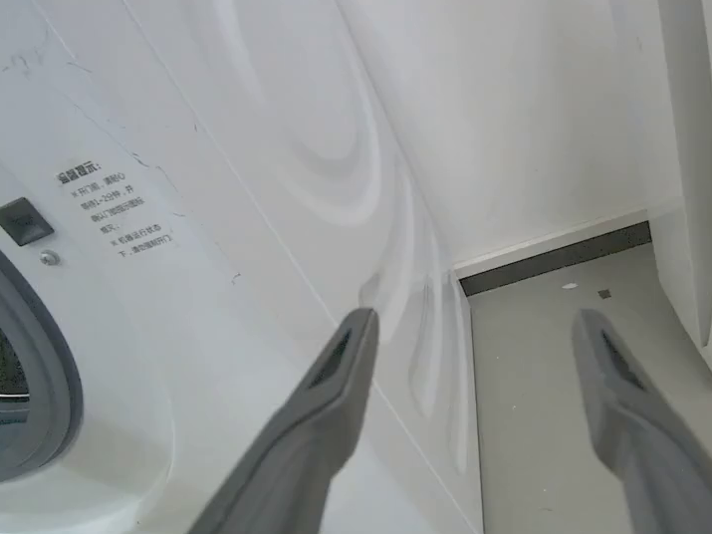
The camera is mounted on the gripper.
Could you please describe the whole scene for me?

The white front of a washing machine fills the left side, with part of its round grey-rimmed door and some printed Chinese text in view. To the right are white wall surfaces and a pale floor with a dark strip along the base of the wall and a few small specks. Two grey gripper fingers reach in from the bottom of the view.

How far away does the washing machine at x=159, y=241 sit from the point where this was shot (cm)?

Maybe 25.9 centimetres.

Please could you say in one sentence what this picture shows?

The picture shows two grey gripper fingers in front of a white front-loading washing machine, next to a white wall and a pale floor.

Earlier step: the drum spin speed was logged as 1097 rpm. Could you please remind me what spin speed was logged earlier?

1097 rpm

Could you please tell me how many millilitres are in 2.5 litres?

There are 2500 millilitres in 2.5 litres.

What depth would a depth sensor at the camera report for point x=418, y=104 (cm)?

Somewhere near 70.6 centimetres.

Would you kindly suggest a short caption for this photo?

Gripper beside a white washing machine

